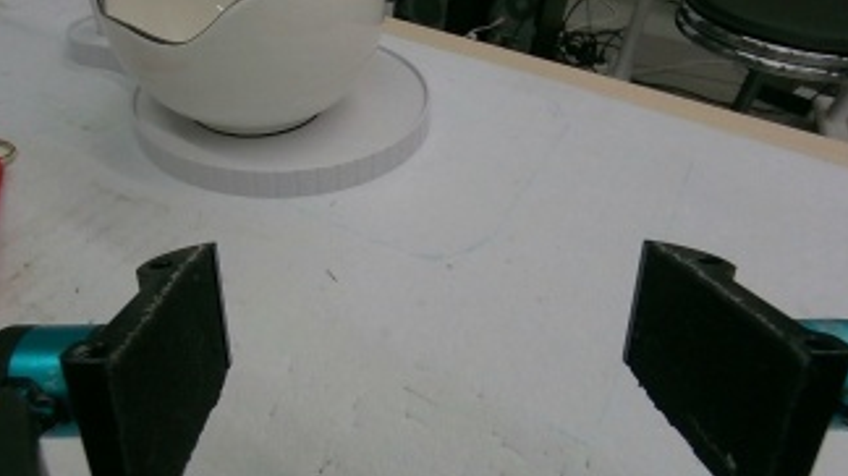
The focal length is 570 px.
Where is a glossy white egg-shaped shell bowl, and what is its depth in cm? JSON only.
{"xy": [249, 61], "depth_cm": 23.7}
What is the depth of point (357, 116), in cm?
30.7
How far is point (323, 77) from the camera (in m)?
0.259
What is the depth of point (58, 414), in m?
0.078
